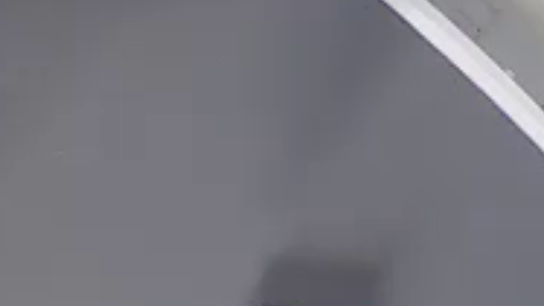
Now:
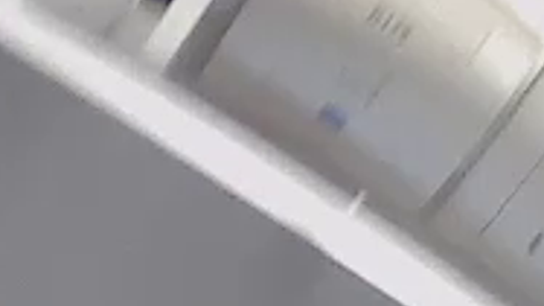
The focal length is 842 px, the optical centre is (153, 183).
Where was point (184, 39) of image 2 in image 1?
out of view
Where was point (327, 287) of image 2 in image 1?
[490, 130]
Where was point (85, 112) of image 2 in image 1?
out of view
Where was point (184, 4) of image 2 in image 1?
out of view
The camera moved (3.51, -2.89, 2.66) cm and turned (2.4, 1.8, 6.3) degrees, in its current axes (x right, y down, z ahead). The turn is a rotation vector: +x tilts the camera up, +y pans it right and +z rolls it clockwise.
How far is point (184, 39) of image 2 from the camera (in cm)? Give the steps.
Match in image 1: out of view, so can't triangulate
Estimated depth ~ 15.1 cm
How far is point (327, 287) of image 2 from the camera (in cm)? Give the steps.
Match in image 1: (490, 130)
Lens distortion: too large to triangulate
Estimated depth ~ 13.6 cm
